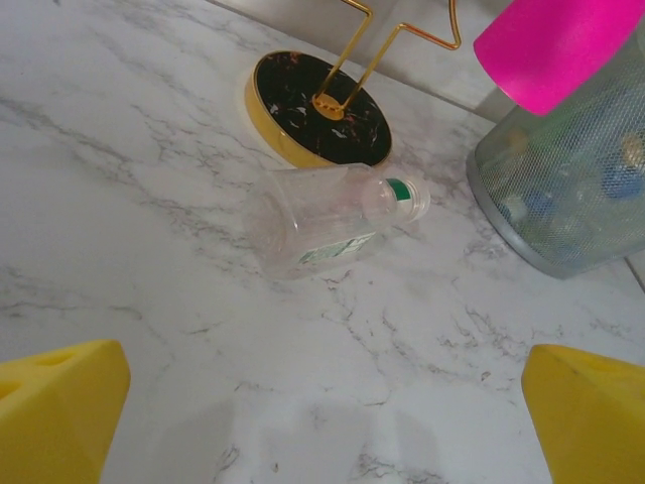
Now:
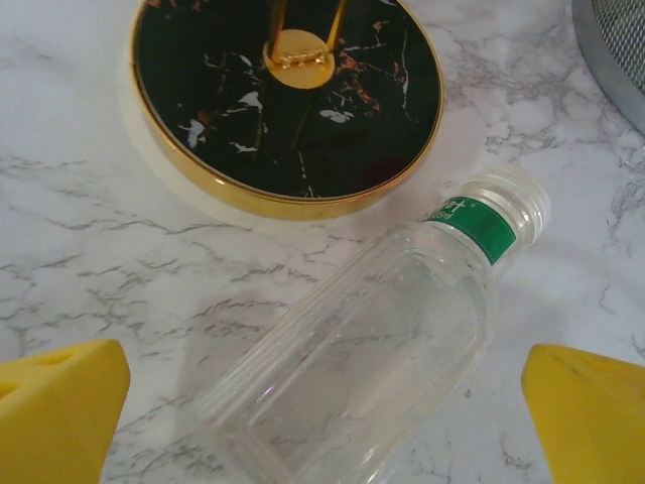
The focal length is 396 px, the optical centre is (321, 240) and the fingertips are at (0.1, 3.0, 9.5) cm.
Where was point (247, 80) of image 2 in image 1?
[302, 102]
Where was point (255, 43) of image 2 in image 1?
[310, 92]
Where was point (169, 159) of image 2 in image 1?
[253, 119]
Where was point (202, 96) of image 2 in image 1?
[280, 98]
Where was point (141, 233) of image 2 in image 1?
[229, 140]
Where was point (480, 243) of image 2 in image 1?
[394, 189]
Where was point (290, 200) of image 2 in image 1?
[310, 152]
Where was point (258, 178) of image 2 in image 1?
[297, 138]
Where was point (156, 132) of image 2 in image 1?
[254, 104]
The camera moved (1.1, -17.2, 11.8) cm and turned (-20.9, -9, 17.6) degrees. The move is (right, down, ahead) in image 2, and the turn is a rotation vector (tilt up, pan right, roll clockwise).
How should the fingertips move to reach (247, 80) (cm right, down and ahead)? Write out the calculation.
Same point in image 1: (302, 102)
Lens distortion: small
Without the rotation = (302, 102) rotated by (20.9, 9, -17.6) degrees = (291, -84)
Parallax in y = -84 − 80 = -164 px
Pixels from centre = -84 − 240 = -324 px
Depth = (focal length × move down − pixels from centre × move ahead) ÷ parallax = (396 × (-17.2) − (-324) × 11.8) ÷ (-164) = (-6811.2 − (-3823.2)) ÷ (-164) = -2988 ÷ (-164) = 18.2 cm
Right of the camera = (x − centre x) × depth ÷ focal length = (247 − 321) × 18.2 ÷ 396 = -3.4 cm
Down from the camera = (y − centre y) × depth ÷ focal length = (80 − 240) × 18.2 ÷ 396 = -7.4 cm
From the fingertips = (right, down, depth) − fingertips = (-3.4, -7.4, 18.2) − (0.1, 3.0, 9.5) = (-3.5, -10.4, 8.7) cm
Would the fingertips close on that exact spot? no
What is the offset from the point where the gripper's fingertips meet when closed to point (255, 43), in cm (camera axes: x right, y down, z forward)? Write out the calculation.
Same point in image 1: (310, 92)
Lens distortion: small
Without the rotation = (310, 92) rotated by (20.9, 9, -17.6) degrees = (296, -103)
Parallax in y = -103 − 43 = -146 px
Pixels from centre = -103 − 240 = -343 px
Depth = (focal length × move down − pixels from centre × move ahead) ÷ parallax = (396 × (-17.2) − (-343) × 11.8) ÷ (-146) = (-6811.2 − (-4047.4)) ÷ (-146) = -2763.8 ÷ (-146) = 18.9 cm
Right of the camera = (x − centre x) × depth ÷ focal length = (255 − 321) × 18.9 ÷ 396 = -3.1 cm
Down from the camera = (y − centre y) × depth ÷ focal length = (43 − 240) × 18.9 ÷ 396 = -9.4 cm
From the fingertips = (right, down, depth) − fingertips = (-3.1, -9.4, 18.9) − (0.1, 3.0, 9.5) = (-3.2, -12.4, 9.4) cm
Would the fingertips close on that exact spot? no
